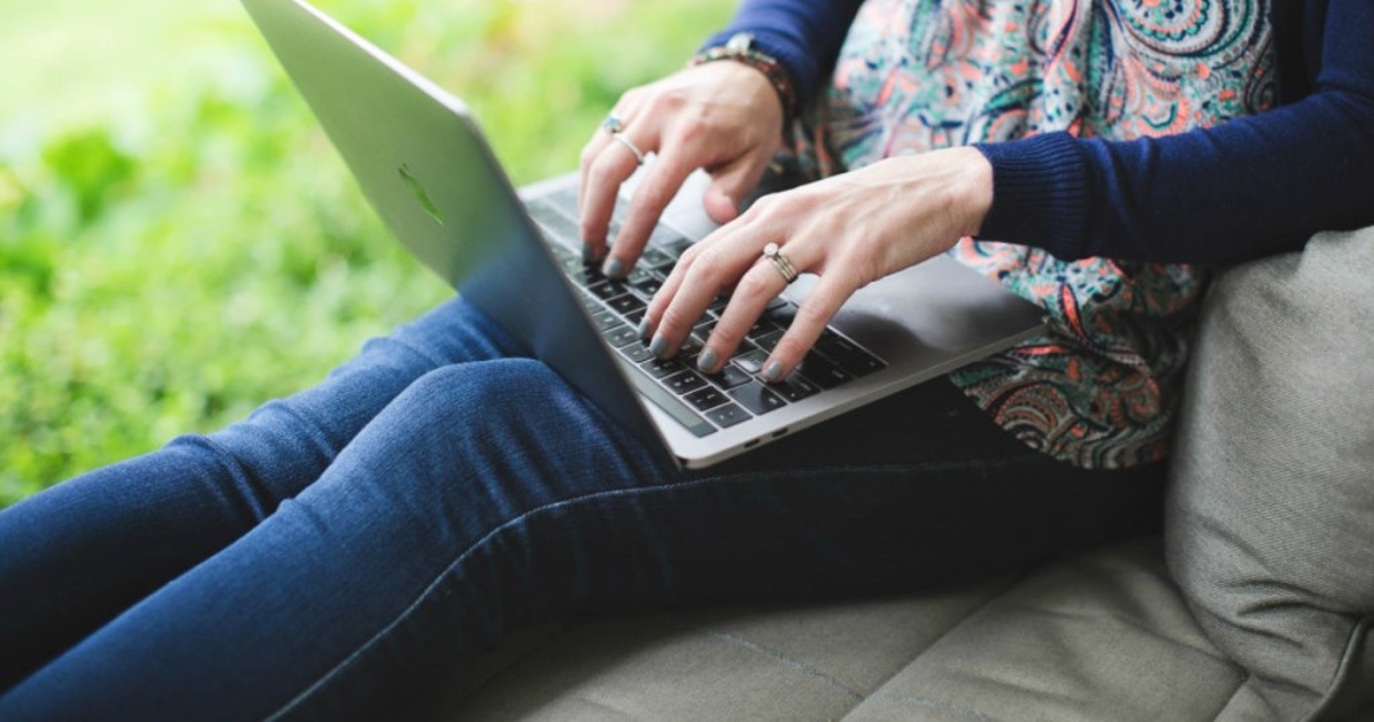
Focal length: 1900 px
(1) Width across the sweater cuff seen at (1037, 195), please.
[A] 0.032 metres [B] 0.015 metres [C] 0.068 metres
Solution: C
(2) What's the z-distance of the sweater cuff seen at (1037, 195) from the camera?
[A] 1.042 metres [B] 1.601 metres
Solution: A
(3) Distance of the laptop keyboard from the lens?
[A] 4.094 metres [B] 2.052 metres [C] 1.029 metres
Solution: C
(4) What is the distance between the beaded bracelet seen at (756, 62) and the sweater cuff seen at (1037, 195), measured point to point?
[A] 0.795 metres [B] 0.451 metres [C] 0.256 metres [D] 0.145 metres
Solution: C
